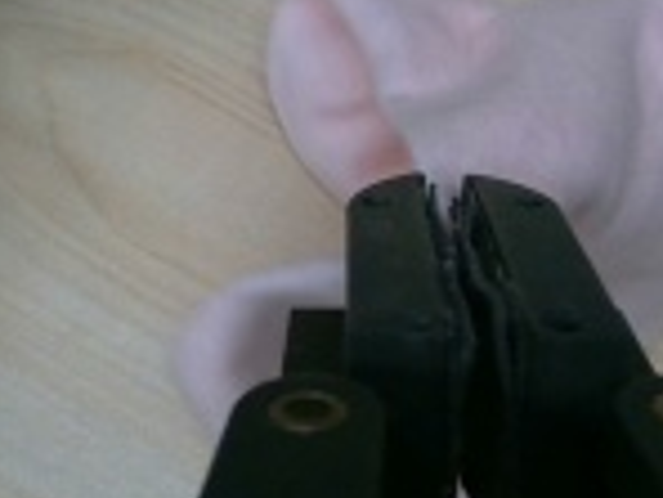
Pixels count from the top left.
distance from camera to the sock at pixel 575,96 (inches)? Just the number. 6.2
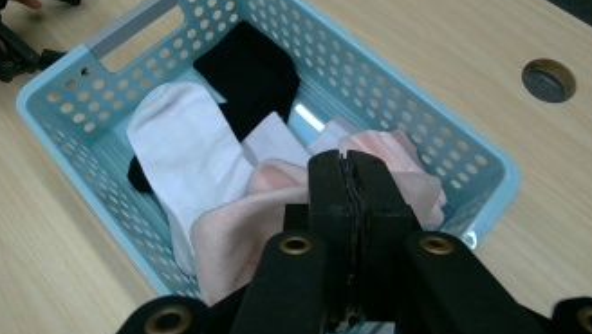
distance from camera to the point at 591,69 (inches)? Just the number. 14.2
